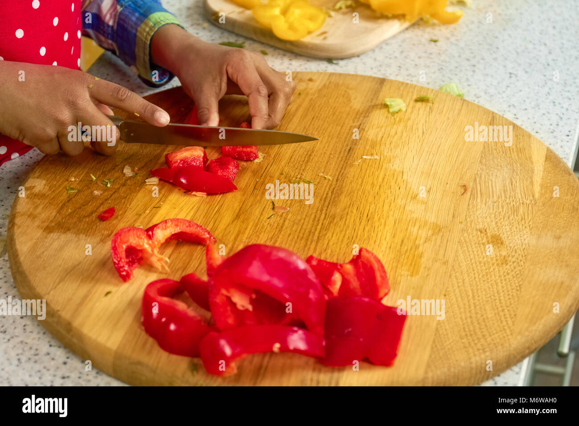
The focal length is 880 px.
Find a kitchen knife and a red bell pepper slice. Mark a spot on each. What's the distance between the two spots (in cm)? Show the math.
Kitchen knife: pixel (202, 134), depth ≈ 84.2 cm
Red bell pepper slice: pixel (256, 343), depth ≈ 65.5 cm
Difference in the image plane ≈ 18.2 cm
Depth difference = 84.2 - 65.5 = 18.7 cm
Total distance = sqrt(difference in the image plane^2 + depth difference^2) = sqrt(18.2^2 + 18.7^2) = 26.1 cm
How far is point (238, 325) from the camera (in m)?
0.675
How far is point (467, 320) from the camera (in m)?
0.704
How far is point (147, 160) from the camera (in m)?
0.852
